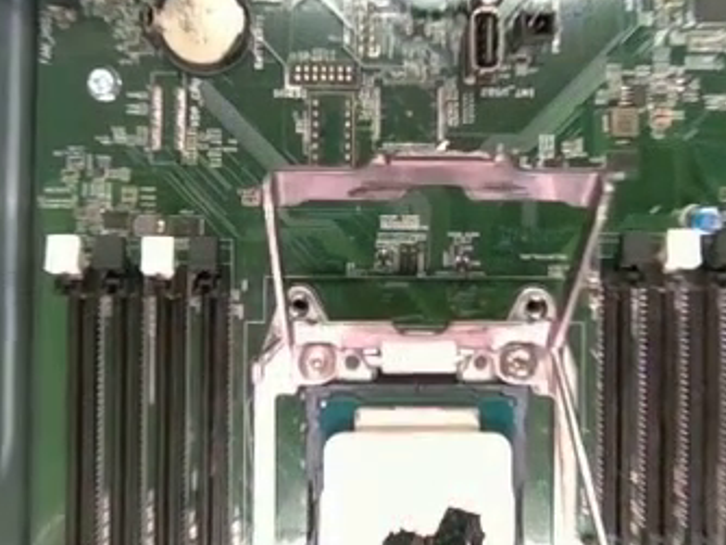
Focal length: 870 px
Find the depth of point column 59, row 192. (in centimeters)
roughly 20.6 centimetres

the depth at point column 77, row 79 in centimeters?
roughly 20.5 centimetres

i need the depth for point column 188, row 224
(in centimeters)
roughly 20.6 centimetres

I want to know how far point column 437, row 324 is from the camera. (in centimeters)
roughly 20.8 centimetres

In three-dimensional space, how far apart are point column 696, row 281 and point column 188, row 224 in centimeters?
roughly 12.1 centimetres

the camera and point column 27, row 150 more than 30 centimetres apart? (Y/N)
N

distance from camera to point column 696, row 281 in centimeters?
roughly 20.1 centimetres

